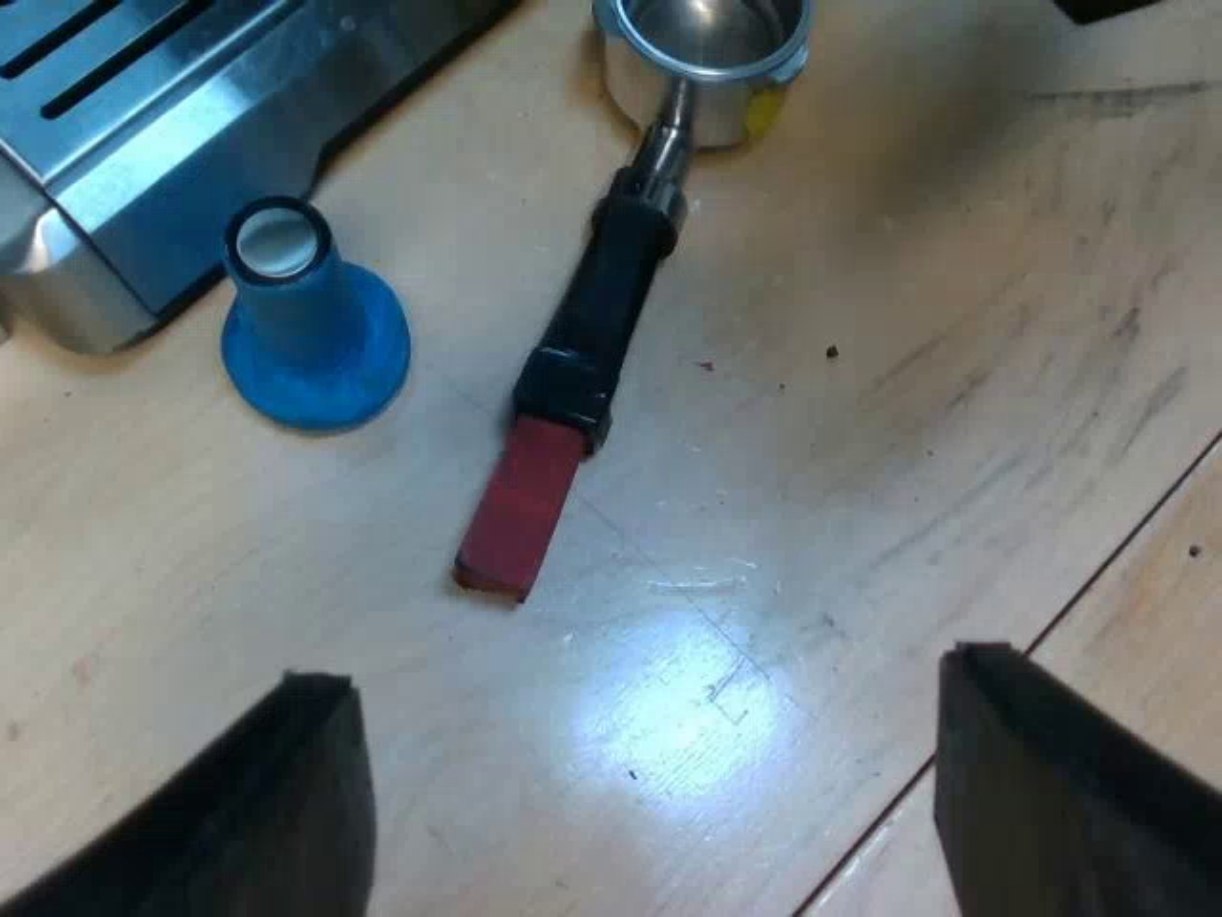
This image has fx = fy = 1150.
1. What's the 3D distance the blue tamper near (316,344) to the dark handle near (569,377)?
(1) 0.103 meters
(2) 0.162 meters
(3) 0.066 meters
3
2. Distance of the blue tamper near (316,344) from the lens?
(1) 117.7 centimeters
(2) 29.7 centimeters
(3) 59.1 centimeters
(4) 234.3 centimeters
2
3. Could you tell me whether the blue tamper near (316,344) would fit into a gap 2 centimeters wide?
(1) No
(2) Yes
1
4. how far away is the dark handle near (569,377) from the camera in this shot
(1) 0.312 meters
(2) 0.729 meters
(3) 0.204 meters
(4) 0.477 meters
1
